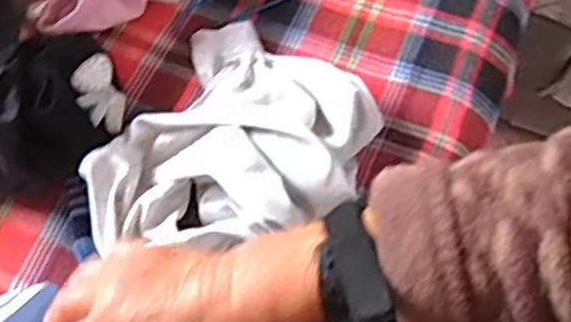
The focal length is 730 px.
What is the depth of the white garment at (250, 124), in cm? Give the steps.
Opposite edges: (80, 165), (358, 165)
Actual size ≈ 30.1 cm
Size in pixels = 358 − 80 = 278 px
Depth = focal length × actual size ÷ size in pixels = 730 × 30.1 ÷ 278 = 79.0 cm
